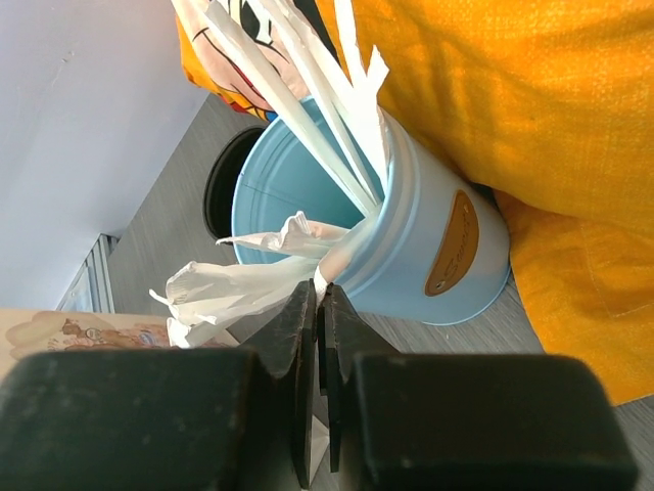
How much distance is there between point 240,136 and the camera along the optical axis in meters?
0.303

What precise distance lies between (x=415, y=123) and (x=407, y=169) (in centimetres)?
6.3

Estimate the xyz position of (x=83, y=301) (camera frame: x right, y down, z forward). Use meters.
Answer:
(-0.477, 0.109, 0.772)

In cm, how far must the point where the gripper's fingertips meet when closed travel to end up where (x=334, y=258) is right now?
1.4

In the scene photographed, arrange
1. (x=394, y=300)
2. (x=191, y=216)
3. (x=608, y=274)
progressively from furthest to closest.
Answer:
(x=191, y=216), (x=608, y=274), (x=394, y=300)

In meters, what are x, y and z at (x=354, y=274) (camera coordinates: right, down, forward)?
(0.011, 0.012, 0.169)

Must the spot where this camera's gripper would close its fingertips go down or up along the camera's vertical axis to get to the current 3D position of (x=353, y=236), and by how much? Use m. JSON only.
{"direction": "up", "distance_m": 0.021}

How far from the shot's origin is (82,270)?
0.813 meters

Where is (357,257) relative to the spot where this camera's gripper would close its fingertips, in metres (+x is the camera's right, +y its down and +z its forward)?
(0.014, -0.013, 0.013)

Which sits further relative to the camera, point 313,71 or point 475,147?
point 475,147

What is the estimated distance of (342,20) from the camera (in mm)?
140

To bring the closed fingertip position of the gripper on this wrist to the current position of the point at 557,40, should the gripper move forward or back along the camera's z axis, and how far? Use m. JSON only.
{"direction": "back", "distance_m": 0.025}

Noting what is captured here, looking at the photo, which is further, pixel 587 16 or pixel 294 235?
pixel 294 235

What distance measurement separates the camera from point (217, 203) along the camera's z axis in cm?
31.5

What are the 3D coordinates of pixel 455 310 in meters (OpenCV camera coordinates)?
(0.082, 0.042, 0.257)

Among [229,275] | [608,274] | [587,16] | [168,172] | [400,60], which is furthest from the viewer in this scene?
[168,172]

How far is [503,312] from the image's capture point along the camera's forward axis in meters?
0.267

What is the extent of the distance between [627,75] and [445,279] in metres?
0.119

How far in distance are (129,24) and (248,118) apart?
0.242m

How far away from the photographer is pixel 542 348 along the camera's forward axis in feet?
0.813

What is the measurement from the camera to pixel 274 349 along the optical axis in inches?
3.31

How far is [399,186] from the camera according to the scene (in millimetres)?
162

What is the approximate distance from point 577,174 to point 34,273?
0.923 metres

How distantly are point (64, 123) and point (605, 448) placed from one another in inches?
30.16

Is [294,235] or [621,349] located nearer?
[294,235]

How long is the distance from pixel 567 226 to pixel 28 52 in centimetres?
68.3

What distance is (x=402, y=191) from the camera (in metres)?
0.164
